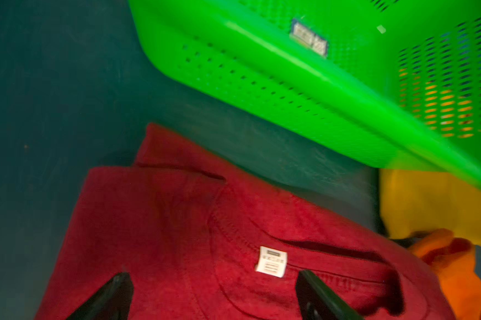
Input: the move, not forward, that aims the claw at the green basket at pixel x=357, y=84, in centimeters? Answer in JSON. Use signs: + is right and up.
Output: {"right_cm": 7.6, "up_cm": 7.8}
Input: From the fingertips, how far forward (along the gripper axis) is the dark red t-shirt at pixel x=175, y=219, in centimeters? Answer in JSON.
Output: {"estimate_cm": 4.0}
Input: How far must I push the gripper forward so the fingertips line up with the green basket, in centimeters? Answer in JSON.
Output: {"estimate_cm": 4.5}
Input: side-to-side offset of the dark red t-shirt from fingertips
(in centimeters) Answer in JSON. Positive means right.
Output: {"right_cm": -3.0}
